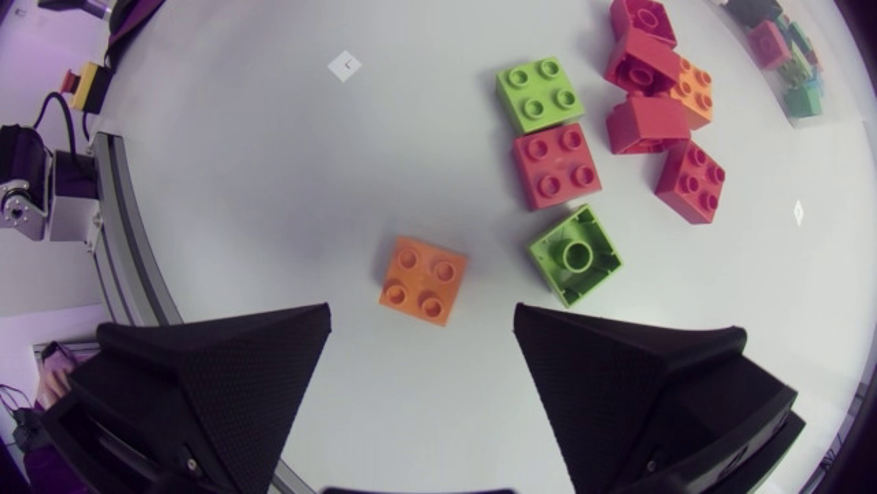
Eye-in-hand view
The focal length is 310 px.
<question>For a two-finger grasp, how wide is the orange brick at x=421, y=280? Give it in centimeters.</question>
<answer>about 3.1 centimeters</answer>
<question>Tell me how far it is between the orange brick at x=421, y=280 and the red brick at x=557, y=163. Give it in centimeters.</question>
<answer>about 7.6 centimeters</answer>
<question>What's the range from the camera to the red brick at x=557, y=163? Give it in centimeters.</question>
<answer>about 12.1 centimeters</answer>
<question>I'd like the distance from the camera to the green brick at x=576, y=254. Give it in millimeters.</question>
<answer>about 122 millimeters</answer>
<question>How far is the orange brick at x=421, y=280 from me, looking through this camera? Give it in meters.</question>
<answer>about 0.129 meters</answer>
